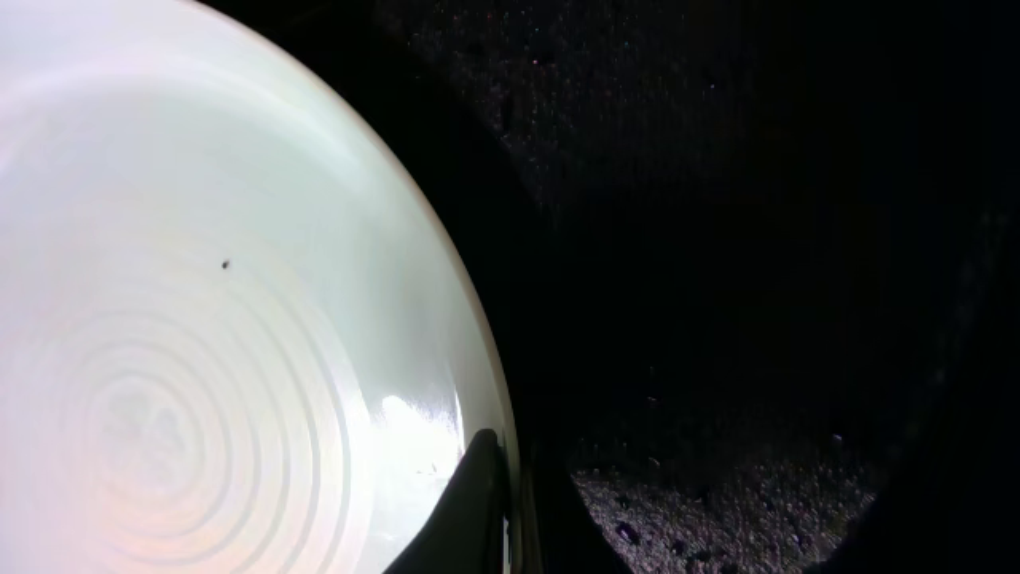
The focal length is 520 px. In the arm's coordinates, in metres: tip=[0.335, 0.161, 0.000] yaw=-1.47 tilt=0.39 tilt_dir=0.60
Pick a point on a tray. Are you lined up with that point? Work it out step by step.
Tray: pixel (303, 319)
Where the gripper would land: (512, 455)
Offset right in the picture ≈ -0.045 m
Offset up in the picture ≈ 0.026 m
Picture right, in the arm's axes = (cos(yaw), sin(yaw)) = (cos(-1.47), sin(-1.47)) = (0.101, -0.995)
Picture up, in the arm's axes = (-sin(yaw), cos(yaw)) = (0.995, 0.101)
Move = offset right * picture right + offset up * picture up = -0.045 * (0.101, -0.995) + 0.026 * (0.995, 0.101) = (0.021, 0.047) m
Goal = tip + move = (0.335, 0.161) + (0.021, 0.047) = (0.356, 0.208) m
Length of the move = sqrt(0.021^2 + 0.047^2) = 0.051 m
Lined up (within 0.02 m)? 0.051 >= 0.02, so no
